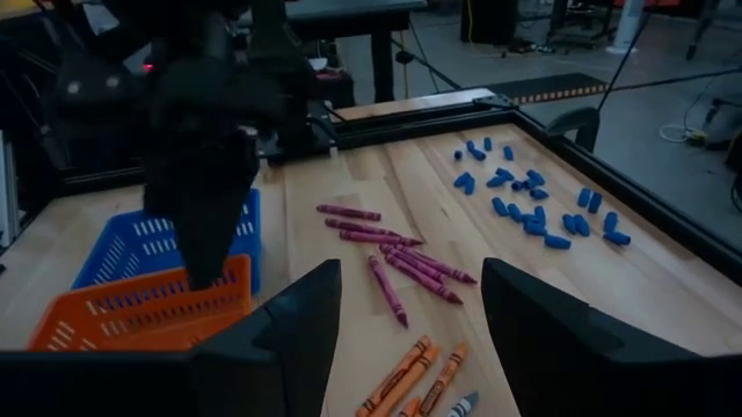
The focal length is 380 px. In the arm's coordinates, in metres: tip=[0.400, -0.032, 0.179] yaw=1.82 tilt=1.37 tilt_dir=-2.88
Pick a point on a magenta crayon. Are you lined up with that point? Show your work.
Magenta crayon: pixel (392, 300)
Where the gripper would land if lowered vertically: below the picture
Gap right in the picture ≈ -0.007 m
Gap up in the picture ≈ 0.161 m
Picture right, in the arm's axes = (cos(yaw), sin(yaw)) = (cos(1.82), sin(1.82)) = (-0.247, 0.969)
Picture up, in the arm's axes = (-sin(yaw), cos(yaw)) = (-0.969, -0.247)
Move = gap right × picture right + gap up × picture up = -0.007 × (-0.247, 0.969) + 0.161 × (-0.969, -0.247) = (-0.154, -0.047) m
Target = tip + move = (0.400, -0.032) + (-0.154, -0.047) = (0.246, -0.079) m
Distance to move = √((-0.154)² + (-0.047)²) = 0.161 m
Lined up (within 0.02 m)? 0.161 ≥ 0.02, so no
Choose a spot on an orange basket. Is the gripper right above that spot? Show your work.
Orange basket: pixel (140, 313)
Where the gripper would land if lowered vertically: below the picture
Gap right in the picture ≈ -0.222 m
Gap up in the picture ≈ 0.140 m
Picture right, in the arm's axes = (cos(yaw), sin(yaw)) = (cos(1.82), sin(1.82)) = (-0.247, 0.969)
Picture up, in the arm's axes = (-sin(yaw), cos(yaw)) = (-0.969, -0.247)
Move = gap right × picture right + gap up × picture up = -0.222 × (-0.247, 0.969) + 0.140 × (-0.969, -0.247) = (-0.081, -0.250) m
Target = tip + move = (0.400, -0.032) + (-0.081, -0.250) = (0.319, -0.282) m
Distance to move = √((-0.081)² + (-0.250)²) = 0.263 m
Lined up (within 0.02 m)? 0.263 ≥ 0.02, so no
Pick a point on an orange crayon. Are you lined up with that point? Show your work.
Orange crayon: pixel (457, 357)
Where the gripper would land if lowered vertically: below the picture
Gap right in the picture ≈ 0.041 m
Gap up in the picture ≈ 0.100 m
Picture right, in the arm's axes = (cos(yaw), sin(yaw)) = (cos(1.82), sin(1.82)) = (-0.247, 0.969)
Picture up, in the arm's axes = (-sin(yaw), cos(yaw)) = (-0.969, -0.247)
Move = gap right × picture right + gap up × picture up = 0.041 × (-0.247, 0.969) + 0.100 × (-0.969, -0.247) = (-0.107, 0.015) m
Target = tip + move = (0.400, -0.032) + (-0.107, 0.015) = (0.293, -0.017) m
Distance to move = √((-0.107)² + 0.015²) = 0.108 m
Lined up (within 0.02 m)? 0.108 ≥ 0.02, so no
